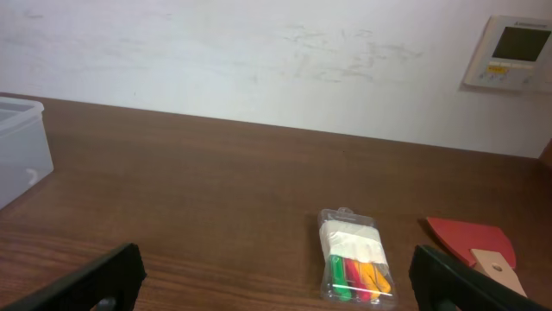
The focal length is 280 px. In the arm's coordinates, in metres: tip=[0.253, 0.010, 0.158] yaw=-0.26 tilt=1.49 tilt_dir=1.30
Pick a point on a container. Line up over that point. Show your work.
Container: pixel (26, 159)
Where the gripper would land: below the image
Error right in the image: about -0.298 m
Error up in the image: about 0.230 m
Image right, in the arm's axes = (cos(yaw), sin(yaw)) = (cos(-0.26), sin(-0.26)) = (0.966, -0.257)
Image up, in the arm's axes = (-sin(yaw), cos(yaw)) = (0.257, 0.966)
Move = error right * image right + error up * image up = -0.298 * (0.966, -0.257) + 0.230 * (0.257, 0.966) = (-0.229, 0.299) m
New position = tip + move = (0.253, 0.010) + (-0.229, 0.299) = (0.024, 0.309) m
Distance to move = sqrt((-0.229)^2 + 0.299^2) = 0.377 m
Lined up before the move (within 0.02 m)? 0.377 >= 0.02, so no
